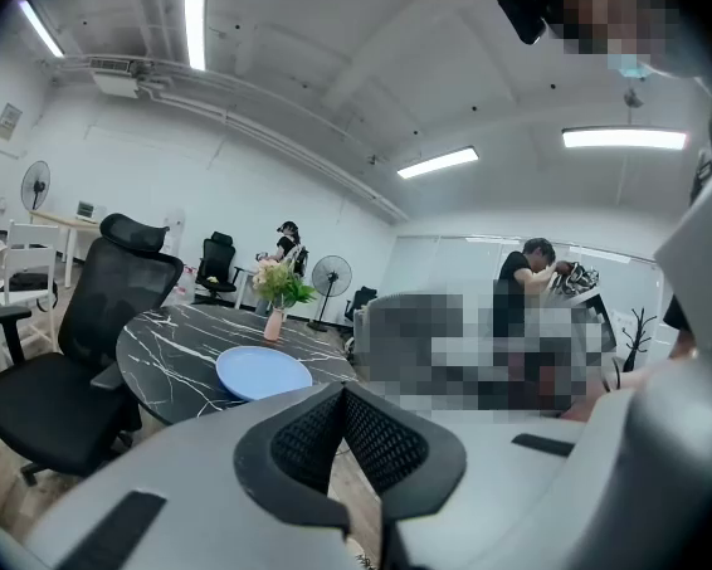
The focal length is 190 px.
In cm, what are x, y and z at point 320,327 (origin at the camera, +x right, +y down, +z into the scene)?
(-67.2, 81.4, 349.4)

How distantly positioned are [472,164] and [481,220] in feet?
3.149

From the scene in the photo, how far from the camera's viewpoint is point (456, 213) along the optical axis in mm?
3196

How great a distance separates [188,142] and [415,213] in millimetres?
4423

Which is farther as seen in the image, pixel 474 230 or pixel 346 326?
pixel 346 326

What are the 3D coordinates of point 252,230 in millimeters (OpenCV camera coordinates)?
(-1650, -882, 2728)

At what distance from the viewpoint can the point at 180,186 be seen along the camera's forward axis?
6.446ft

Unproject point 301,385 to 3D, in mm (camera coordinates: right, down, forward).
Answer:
(-141, 267, 453)

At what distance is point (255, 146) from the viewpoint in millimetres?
2513

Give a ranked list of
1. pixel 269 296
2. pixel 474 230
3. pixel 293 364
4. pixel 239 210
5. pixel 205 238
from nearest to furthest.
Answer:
pixel 293 364 < pixel 269 296 < pixel 205 238 < pixel 239 210 < pixel 474 230

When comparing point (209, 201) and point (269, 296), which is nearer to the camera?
point (269, 296)

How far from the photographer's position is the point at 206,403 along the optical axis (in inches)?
10.67

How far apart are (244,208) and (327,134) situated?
1857 millimetres

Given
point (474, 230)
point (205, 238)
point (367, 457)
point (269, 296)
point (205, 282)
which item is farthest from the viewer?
point (474, 230)

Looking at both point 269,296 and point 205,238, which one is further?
point 205,238

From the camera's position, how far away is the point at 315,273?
3.357m

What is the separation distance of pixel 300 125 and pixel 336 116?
24.72 inches

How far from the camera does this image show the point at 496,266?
247.2 cm

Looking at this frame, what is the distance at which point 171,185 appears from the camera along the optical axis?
1.880 meters

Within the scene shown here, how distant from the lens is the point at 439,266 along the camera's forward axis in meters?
3.200

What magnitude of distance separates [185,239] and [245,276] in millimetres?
1124

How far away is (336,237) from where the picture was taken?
3.577 meters

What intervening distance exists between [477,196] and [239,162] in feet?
13.153
